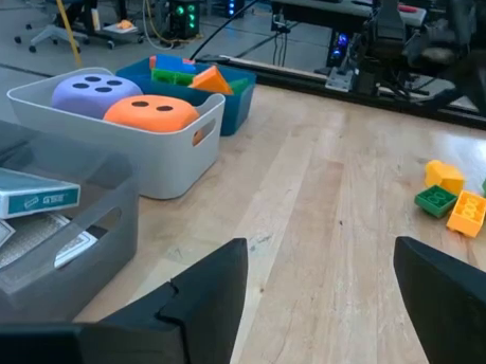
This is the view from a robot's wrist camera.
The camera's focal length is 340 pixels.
**Quick one: in the image, is the blue bin @ (138, 72) right of the green brick @ (436, 200) or left of it?
1. left 2. right**
1

**In the camera image, is the grey bin @ (27, 292) up or down from the blue bin @ (138, 72)?
1. up 2. down**
2

**From where the camera sits, is the blue bin @ (138, 72) farther or closer than the grey bin @ (27, 292)?
1. farther 2. closer**
1

**In this photo, which way must the green brick @ (436, 200) travel vertically to reach the grey bin @ (27, 292): up or down?
1. up 2. down**
2

**Looking at this image, is the green brick @ (436, 200) narrow enough for a gripper whose fingers open to 80 millimetres?
1. No 2. Yes**
2

**Imagine someone sliding the green brick @ (436, 200) over to the grey bin @ (27, 292). Right or left, in the image?
1. right 2. left**
2

